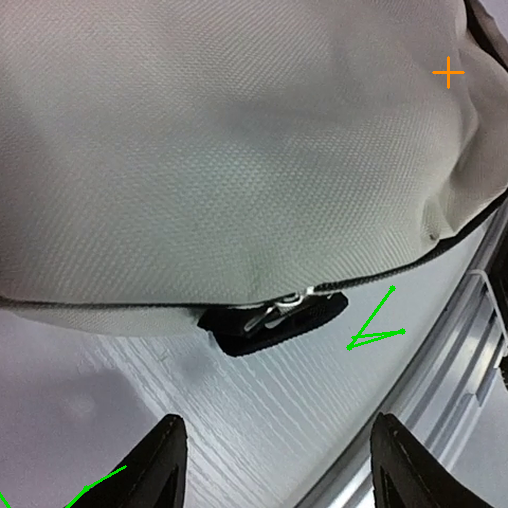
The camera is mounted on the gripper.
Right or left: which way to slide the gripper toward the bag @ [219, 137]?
left
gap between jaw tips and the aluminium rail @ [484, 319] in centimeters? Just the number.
25.4
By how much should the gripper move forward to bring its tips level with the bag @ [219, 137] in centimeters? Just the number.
0.7
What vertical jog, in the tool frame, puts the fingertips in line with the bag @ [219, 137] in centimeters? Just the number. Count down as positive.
-7.7
